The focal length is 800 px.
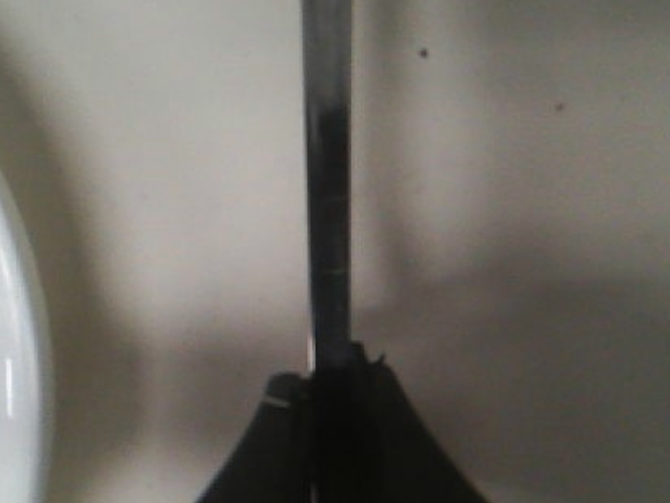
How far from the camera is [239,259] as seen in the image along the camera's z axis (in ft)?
0.475

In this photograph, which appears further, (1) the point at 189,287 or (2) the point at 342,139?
(1) the point at 189,287

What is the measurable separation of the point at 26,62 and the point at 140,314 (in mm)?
51

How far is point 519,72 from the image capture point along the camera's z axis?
13.6 centimetres

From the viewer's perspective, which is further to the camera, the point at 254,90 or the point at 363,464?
the point at 254,90

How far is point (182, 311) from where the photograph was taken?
5.77 inches

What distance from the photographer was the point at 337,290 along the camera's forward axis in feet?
0.369

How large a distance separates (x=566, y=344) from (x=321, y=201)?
5.4cm

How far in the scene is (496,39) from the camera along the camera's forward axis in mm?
136

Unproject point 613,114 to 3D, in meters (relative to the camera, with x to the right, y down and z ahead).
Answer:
(0.047, -0.023, 0.134)

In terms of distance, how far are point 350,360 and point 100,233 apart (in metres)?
0.060

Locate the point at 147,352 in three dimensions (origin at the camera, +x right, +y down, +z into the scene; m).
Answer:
(-0.035, 0.019, 0.148)

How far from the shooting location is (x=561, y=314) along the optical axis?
137mm

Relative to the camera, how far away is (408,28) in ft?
0.452

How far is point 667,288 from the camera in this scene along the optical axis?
135mm

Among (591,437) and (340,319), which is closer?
(340,319)

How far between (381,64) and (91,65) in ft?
0.175

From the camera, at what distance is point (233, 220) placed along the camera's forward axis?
0.144m

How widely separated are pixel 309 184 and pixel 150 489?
73mm

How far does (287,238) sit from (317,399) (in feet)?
0.113

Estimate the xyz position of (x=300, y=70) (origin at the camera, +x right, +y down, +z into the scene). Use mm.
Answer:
(-6, -32, 141)
